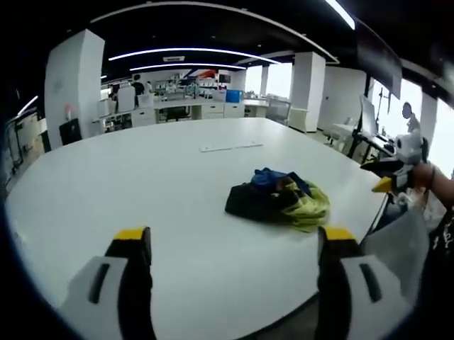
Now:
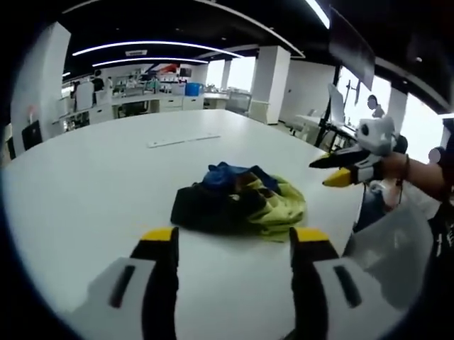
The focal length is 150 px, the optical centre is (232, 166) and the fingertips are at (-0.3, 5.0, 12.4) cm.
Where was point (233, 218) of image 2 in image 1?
[272, 210]
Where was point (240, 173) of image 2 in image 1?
[281, 177]
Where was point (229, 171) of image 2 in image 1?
[272, 175]
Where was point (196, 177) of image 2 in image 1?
[244, 178]
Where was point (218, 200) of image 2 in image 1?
[262, 196]
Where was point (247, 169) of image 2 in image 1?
[286, 174]
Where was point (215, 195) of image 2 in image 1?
[260, 192]
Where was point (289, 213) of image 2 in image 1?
[314, 209]
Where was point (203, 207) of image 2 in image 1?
[251, 201]
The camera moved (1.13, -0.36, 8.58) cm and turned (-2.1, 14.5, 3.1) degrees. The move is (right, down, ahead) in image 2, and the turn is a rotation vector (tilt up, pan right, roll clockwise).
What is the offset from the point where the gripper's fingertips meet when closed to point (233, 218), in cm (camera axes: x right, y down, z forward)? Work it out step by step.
In image 1: (272, 210)
Lens distortion: small
With the camera's turn undone = (272, 210) rotated by (2.1, -14.5, -3.1) degrees = (235, 202)
Parallax in y = 202 - 218 = -16 px
Pixels from centre = 202 - 166 = 36 px
Depth = (focal length * move down - pixels from centre * move ahead) / parallax = (150 * (-0.36) - 36 * 8.58) / (-16) = (-54 - 308.88) / (-16) = -362.88 / (-16) = 22.7 cm
Right of the camera ≈ 0.1 cm
Down from the camera ≈ 8.3 cm
From the fingertips = (right, down, depth) - fingertips = (0.1, 8.3, 22.7) - (-0.3, 5.0, 12.4) = (0.4, 3.3, 10.3) cm
Between the fingers? no
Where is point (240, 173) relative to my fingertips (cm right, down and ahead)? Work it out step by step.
In image 1: (281, 177)
Lens distortion: small
With the camera's turn undone = (281, 177) rotated by (2.1, -14.5, -3.1) degrees = (242, 170)
Parallax in y = 170 - 173 = -3 px, too small to triangulate
Depth ≈ 29.6 cm
Right of the camera = (x - centre x) * depth / focal length = (240 - 232) * 29.6 / 150 = 1.6 cm
Down from the camera = (y - centre y) * depth / focal length = (173 - 166) * 29.6 / 150 = 1.4 cm
From the fingertips = (right, down, depth) - fingertips = (1.6, 1.4, 29.6) - (-0.3, 5.0, 12.4) = (1.9, -3.6, 17.2) cm
Between the fingers? no
